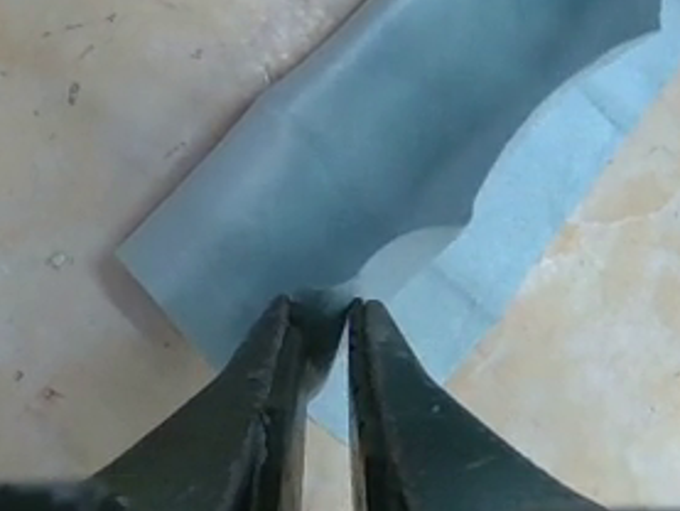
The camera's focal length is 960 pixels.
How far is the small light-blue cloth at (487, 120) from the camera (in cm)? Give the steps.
True span: about 5.8 cm
Edges: (366, 2), (576, 206)
Span in pixels = sqrt((576 - 366)^2 + (206 - 2)^2) = 293 px
Depth = focal length * true span / span in pixels = 960 * 5.8 / 293 = 19.0 cm
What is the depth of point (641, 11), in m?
0.186
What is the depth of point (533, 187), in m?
0.185
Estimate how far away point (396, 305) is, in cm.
17.5
